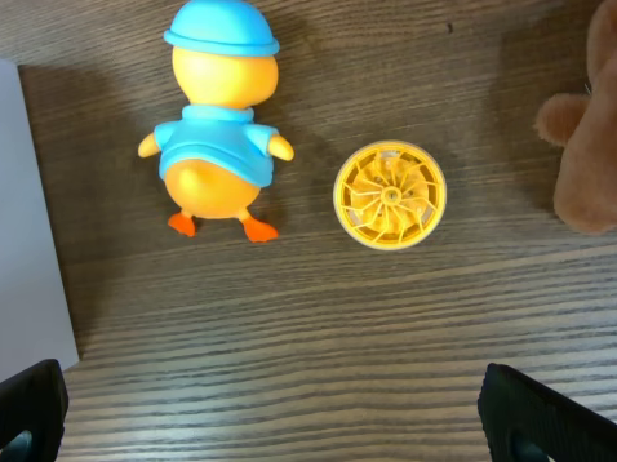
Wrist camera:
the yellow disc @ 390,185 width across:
5.2 cm.
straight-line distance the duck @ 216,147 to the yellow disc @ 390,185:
8.2 cm.
